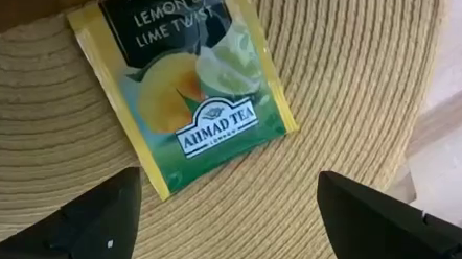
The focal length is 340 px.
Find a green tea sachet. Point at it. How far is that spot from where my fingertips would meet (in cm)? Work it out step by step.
Where the fingertips would meet: pixel (235, 184), depth: about 11.0 cm
Green tea sachet: pixel (184, 75), depth: about 12.9 cm
Ahead = object depth - fingertip depth = 12.9 - 11.0 = 1.9 cm
Right of the fingertips: about -1.7 cm
Down from the fingertips: about -3.8 cm
Distance = sqrt(ahead^2 + right^2 + down^2) = sqrt(1.9^2 + (-1.7)^2 + (-3.8)^2) = 4.6 cm
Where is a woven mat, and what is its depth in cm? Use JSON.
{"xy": [347, 91], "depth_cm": 15.5}
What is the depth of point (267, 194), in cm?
15.2
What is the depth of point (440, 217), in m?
0.19
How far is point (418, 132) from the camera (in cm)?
17.2
